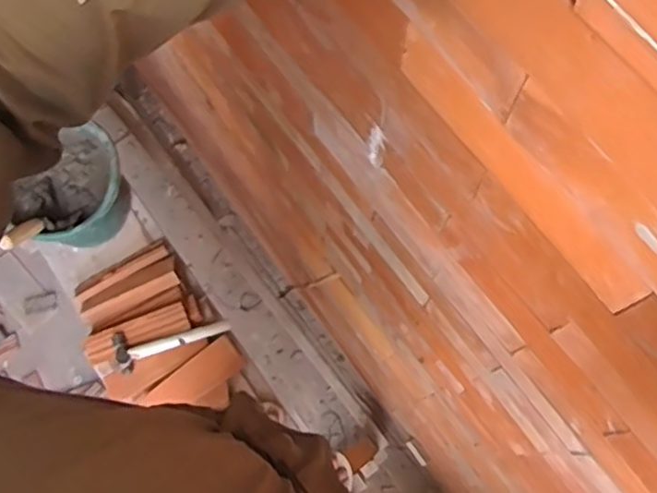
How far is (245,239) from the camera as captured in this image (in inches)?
100.39

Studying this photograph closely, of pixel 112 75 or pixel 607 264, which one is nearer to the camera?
pixel 112 75

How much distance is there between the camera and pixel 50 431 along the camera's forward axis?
0.292m

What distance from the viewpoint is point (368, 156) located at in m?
0.688

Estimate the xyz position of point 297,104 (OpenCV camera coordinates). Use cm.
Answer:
(-3.9, -17.8, 82.3)

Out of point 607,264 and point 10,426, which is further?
point 607,264

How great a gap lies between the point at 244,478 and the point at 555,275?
0.261m

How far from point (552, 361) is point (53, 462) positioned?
1.490 feet

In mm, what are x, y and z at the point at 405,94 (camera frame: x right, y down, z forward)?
(61, -120, 519)

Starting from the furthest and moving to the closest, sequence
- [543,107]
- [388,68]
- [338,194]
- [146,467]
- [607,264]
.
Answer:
[338,194] > [388,68] > [607,264] > [543,107] > [146,467]

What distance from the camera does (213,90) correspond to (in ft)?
4.479

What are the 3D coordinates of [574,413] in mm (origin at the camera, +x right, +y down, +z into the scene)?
(237, 161, 636)

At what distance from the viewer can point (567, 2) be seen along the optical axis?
29.0 cm

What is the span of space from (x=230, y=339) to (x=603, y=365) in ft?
3.400

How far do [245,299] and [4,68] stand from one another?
2.278 metres

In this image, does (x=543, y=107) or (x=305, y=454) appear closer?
(x=543, y=107)

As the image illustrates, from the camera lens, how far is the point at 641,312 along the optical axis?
41.1cm

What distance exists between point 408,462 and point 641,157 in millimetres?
2166

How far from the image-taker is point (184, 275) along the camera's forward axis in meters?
1.510

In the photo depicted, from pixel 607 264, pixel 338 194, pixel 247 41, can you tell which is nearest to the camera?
pixel 607 264

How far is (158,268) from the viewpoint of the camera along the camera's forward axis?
1.514m

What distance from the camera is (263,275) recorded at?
255.7 centimetres

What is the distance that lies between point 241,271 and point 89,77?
7.378ft
